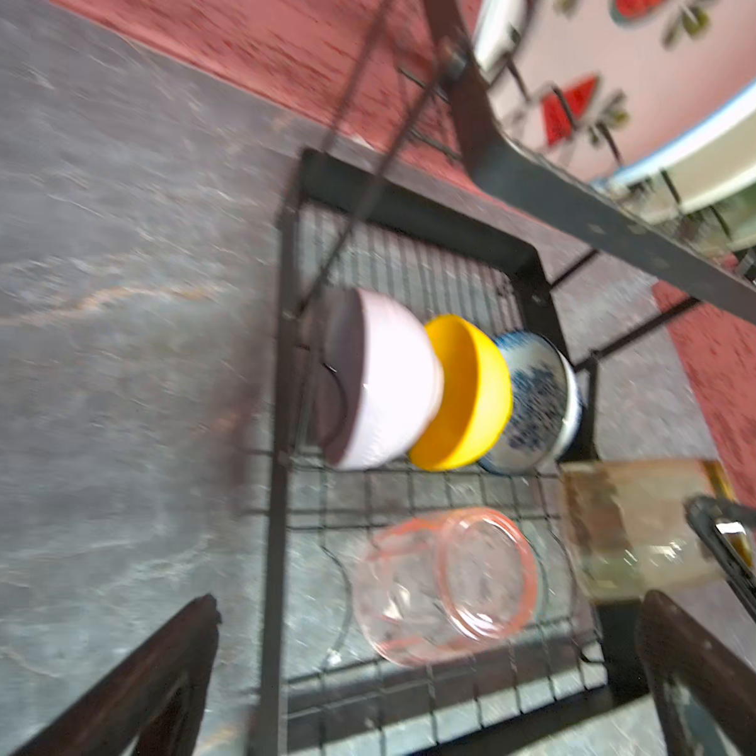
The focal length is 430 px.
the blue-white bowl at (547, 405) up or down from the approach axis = down
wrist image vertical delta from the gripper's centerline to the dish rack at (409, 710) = down by 223mm
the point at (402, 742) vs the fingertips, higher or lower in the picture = lower
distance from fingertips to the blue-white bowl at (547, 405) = 302mm
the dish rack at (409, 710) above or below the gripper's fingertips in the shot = below
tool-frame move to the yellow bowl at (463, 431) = right by 27mm; down by 72mm; forward by 178mm
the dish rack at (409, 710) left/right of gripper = left
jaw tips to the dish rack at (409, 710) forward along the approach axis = 97mm
